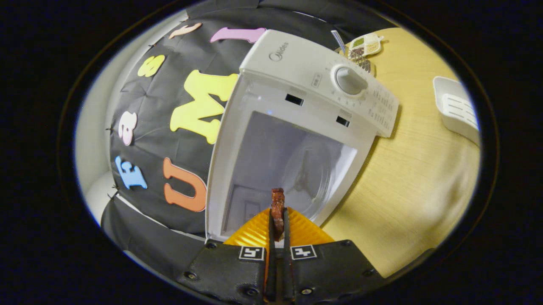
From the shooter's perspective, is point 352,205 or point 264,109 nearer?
point 264,109

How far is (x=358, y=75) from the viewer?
10.5 cm

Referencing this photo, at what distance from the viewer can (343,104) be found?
12.6 centimetres

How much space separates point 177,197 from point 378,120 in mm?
908

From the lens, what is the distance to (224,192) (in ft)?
0.615

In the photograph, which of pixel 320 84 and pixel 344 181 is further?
pixel 344 181

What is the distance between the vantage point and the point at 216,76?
19.41 inches

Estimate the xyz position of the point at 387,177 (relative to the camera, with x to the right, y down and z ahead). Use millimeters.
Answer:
(180, 39, 153)

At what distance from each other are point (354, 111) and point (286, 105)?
82 mm

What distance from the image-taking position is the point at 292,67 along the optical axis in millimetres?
106

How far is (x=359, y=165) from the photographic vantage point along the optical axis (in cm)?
19.9

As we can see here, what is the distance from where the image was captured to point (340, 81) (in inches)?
4.36

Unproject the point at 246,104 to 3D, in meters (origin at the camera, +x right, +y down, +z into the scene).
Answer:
(-0.031, -0.068, 0.146)

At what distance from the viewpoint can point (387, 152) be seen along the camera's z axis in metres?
0.160

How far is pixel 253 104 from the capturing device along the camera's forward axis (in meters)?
0.147

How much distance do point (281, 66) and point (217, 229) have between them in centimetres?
30.8

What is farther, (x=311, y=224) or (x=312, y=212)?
(x=312, y=212)

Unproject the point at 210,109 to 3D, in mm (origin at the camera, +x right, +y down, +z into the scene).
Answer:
(-282, -237, 533)

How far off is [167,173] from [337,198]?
30.78 inches

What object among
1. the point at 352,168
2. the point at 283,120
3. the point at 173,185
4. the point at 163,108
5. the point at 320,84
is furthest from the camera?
the point at 173,185

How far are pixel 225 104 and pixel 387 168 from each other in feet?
2.014

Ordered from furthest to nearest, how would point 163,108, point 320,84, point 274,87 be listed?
1. point 163,108
2. point 274,87
3. point 320,84

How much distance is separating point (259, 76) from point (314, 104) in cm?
7.5
